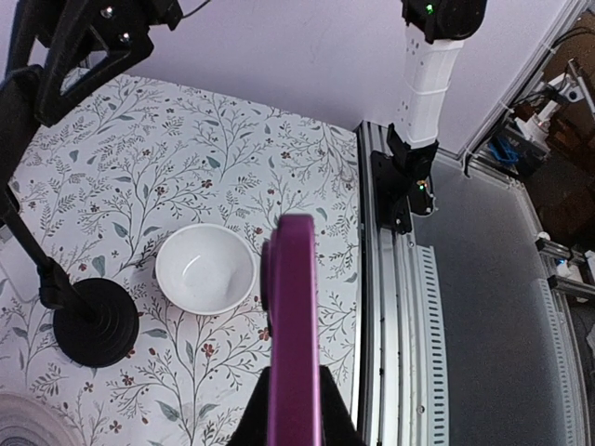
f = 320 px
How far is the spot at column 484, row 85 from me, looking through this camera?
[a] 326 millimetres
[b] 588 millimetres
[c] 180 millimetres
b
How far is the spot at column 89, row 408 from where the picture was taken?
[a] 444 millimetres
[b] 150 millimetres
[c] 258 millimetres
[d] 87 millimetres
c
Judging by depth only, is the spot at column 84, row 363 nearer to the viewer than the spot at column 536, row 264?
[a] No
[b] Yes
b
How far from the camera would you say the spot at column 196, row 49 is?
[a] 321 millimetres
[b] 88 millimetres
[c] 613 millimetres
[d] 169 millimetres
c
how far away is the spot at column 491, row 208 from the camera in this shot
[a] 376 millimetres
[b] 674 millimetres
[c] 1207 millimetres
b
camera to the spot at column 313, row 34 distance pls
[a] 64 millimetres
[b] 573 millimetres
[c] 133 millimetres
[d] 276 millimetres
b
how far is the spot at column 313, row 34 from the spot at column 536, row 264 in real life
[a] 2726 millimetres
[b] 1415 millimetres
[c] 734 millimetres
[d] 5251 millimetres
c
